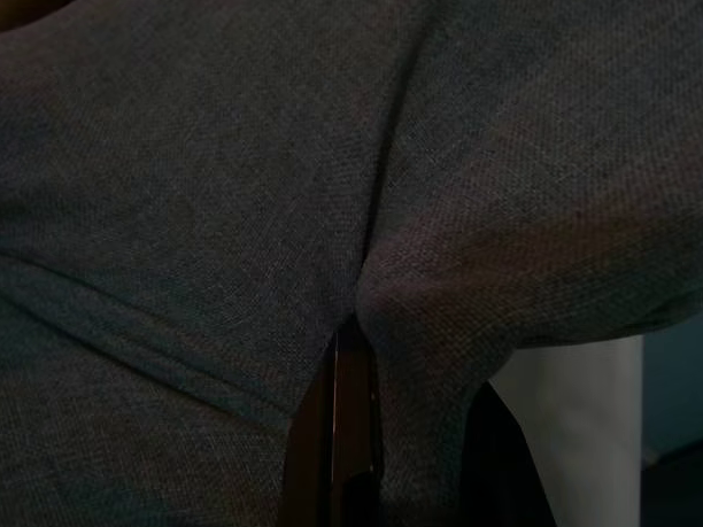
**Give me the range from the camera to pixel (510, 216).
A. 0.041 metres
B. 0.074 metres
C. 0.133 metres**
B. 0.074 metres

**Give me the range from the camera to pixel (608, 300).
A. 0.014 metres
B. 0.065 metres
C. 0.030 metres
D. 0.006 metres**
B. 0.065 metres

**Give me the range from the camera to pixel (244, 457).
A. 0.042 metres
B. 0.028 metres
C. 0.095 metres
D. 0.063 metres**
C. 0.095 metres

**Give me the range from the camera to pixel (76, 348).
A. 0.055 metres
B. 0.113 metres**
B. 0.113 metres

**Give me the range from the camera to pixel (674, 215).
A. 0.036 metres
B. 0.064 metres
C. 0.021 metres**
B. 0.064 metres

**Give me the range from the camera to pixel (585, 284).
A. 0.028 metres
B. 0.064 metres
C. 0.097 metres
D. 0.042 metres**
B. 0.064 metres

